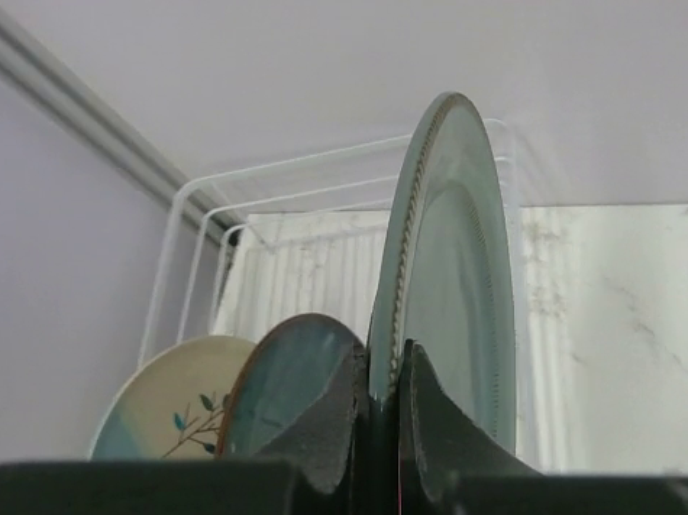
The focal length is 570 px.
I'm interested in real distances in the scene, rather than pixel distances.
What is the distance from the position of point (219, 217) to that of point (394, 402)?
1.884ft

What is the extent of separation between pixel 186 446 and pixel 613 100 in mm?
372

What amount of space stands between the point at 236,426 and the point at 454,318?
5.81 inches

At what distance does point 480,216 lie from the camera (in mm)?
223

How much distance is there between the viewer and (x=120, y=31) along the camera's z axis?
1.416 feet

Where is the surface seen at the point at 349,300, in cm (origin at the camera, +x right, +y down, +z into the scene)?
(0.6, 4.2, 55.1)

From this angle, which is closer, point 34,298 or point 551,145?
point 551,145

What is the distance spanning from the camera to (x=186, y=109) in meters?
0.501

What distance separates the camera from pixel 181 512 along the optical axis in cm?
3.3

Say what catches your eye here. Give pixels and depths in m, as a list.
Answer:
- upright grey-green plate (458,262): 0.212 m
- cream plate (162,397): 0.374 m
- dark blue-grey plate (287,372): 0.341 m

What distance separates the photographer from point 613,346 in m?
0.432

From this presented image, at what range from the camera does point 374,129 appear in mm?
470

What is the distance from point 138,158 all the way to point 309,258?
0.618 feet

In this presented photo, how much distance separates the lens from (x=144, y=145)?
55.9cm

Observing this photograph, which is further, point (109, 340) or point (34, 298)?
point (109, 340)

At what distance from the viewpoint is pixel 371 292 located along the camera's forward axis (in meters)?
0.543

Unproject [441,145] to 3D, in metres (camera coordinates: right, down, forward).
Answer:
(0.027, -0.031, 0.159)

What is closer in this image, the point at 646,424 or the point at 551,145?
the point at 646,424
